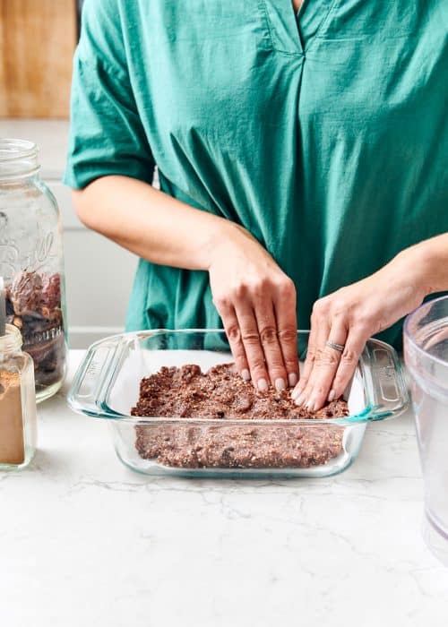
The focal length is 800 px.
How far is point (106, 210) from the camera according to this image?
1.19 m

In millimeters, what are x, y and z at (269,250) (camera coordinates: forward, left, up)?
(1170, -66, 92)

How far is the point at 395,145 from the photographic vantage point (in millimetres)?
1065

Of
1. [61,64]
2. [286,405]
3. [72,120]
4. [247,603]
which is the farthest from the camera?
[61,64]

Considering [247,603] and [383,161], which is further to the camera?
[383,161]

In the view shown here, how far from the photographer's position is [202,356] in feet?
3.47

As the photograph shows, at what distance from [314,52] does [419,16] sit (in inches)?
5.6

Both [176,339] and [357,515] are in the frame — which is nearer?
[357,515]

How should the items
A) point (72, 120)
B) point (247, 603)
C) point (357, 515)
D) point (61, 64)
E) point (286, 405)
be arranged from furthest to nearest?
point (61, 64) > point (72, 120) > point (286, 405) > point (357, 515) > point (247, 603)

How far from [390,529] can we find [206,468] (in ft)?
0.65

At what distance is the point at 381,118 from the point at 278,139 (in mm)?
143

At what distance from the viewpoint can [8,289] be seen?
0.93 m

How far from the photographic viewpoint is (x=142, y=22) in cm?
112

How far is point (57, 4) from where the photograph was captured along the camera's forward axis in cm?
229

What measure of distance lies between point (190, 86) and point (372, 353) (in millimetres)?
437

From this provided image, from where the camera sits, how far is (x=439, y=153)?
1.08 m

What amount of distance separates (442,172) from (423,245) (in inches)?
5.6

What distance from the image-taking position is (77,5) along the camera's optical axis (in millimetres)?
2287

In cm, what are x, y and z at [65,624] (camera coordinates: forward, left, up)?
(65, 13, -25)

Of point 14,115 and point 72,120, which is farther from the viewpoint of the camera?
point 14,115

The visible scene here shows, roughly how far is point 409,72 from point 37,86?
1.61 meters

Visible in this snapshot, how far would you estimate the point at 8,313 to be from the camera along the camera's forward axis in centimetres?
94

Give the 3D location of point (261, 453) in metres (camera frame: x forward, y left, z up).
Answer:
(0.83, -0.04, -0.15)
